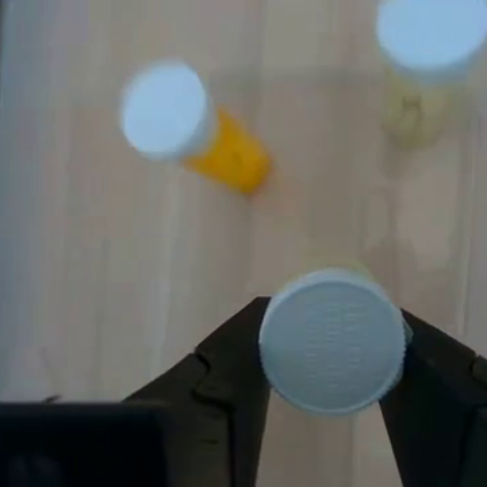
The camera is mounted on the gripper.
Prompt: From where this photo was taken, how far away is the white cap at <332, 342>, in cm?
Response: The camera is 7.8 cm from the white cap at <332, 342>.

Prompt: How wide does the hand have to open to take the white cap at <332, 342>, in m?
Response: Best guess: 0.026 m.

